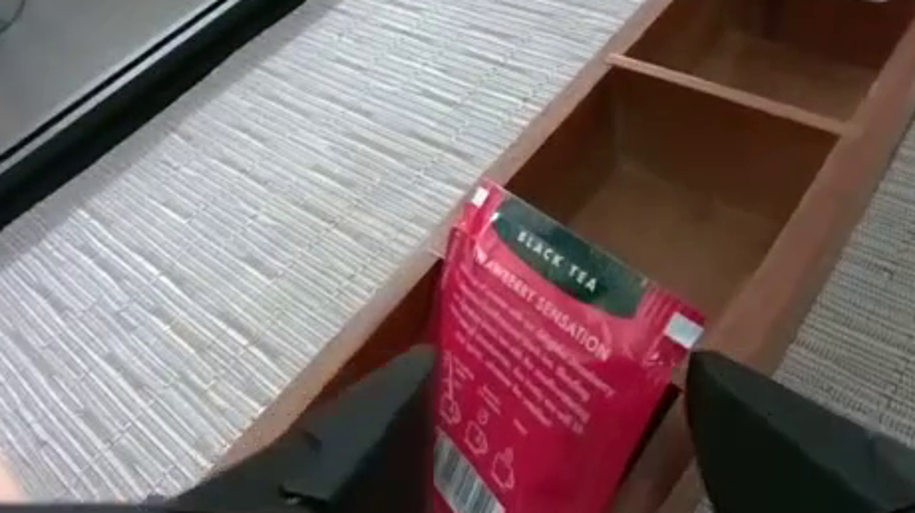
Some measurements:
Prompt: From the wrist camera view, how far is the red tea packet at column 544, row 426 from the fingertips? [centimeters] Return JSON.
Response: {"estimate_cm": 1.3}

